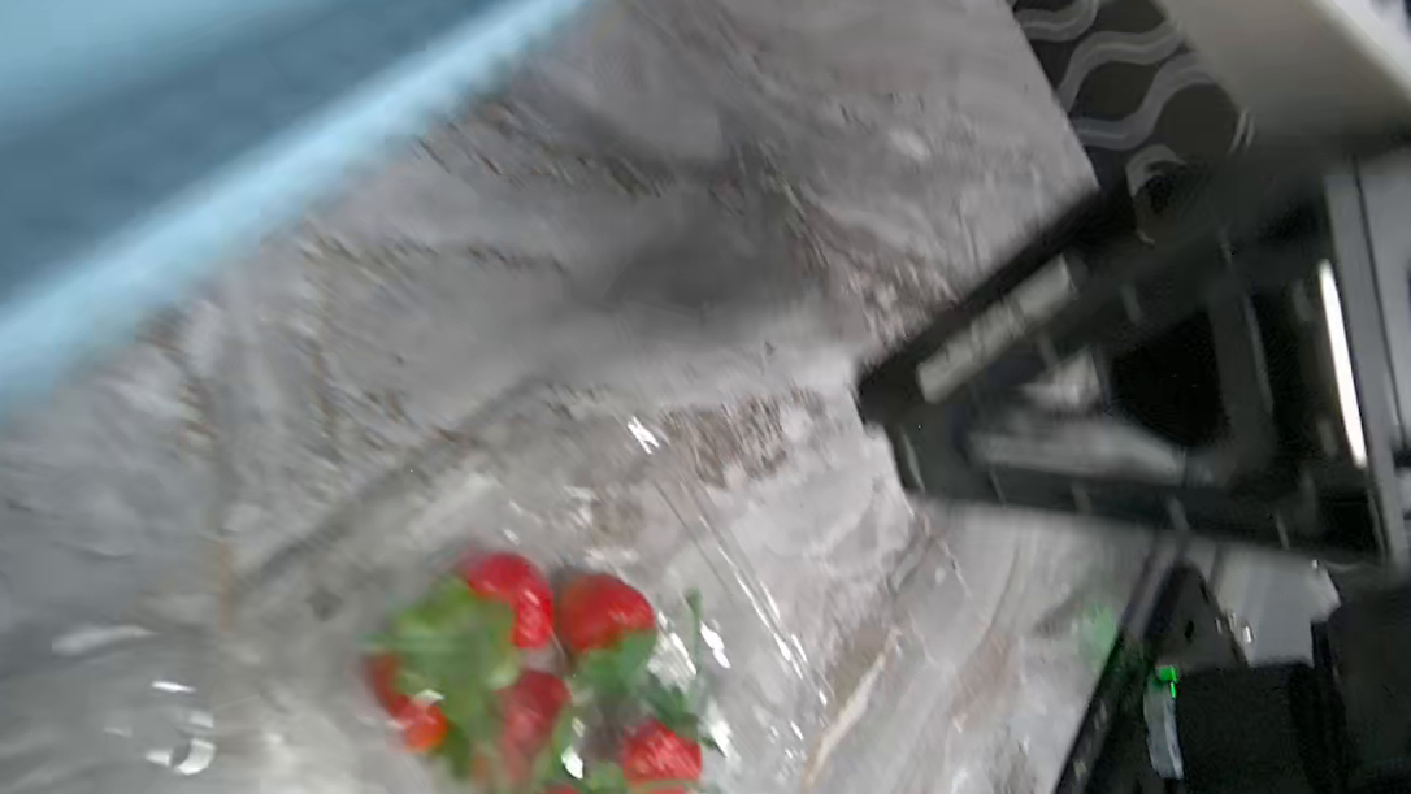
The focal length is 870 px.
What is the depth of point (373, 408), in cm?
22.4
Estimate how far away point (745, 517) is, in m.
0.29
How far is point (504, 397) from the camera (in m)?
0.25
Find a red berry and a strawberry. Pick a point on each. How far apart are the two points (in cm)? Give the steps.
Red berry: at (660, 758), depth: about 23.1 cm
Strawberry: at (504, 580), depth: about 22.2 cm
Gap across the image: about 6.1 cm
Depth gap = 23.1 - 22.2 = 0.9 cm
Total distance = sqrt(gap across the image^2 + depth gap^2) = sqrt(6.1^2 + 0.9^2) = 6.2 cm
